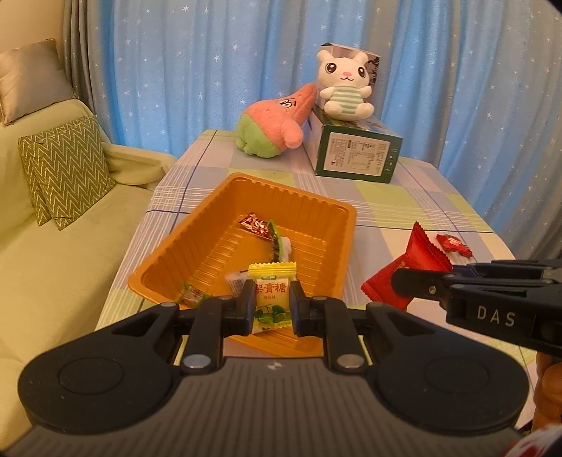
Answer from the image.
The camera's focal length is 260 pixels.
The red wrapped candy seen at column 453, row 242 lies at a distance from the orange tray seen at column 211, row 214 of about 17.2in.
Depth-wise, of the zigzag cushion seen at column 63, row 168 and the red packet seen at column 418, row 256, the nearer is the red packet.
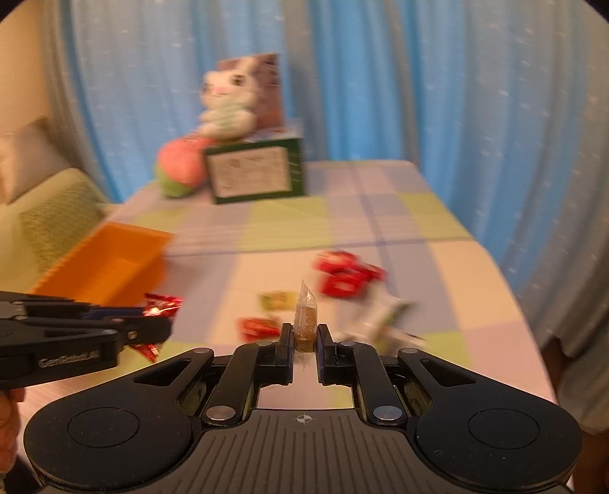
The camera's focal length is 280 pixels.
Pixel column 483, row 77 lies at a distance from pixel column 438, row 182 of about 14.8in.
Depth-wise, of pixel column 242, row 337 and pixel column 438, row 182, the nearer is pixel column 242, row 337.
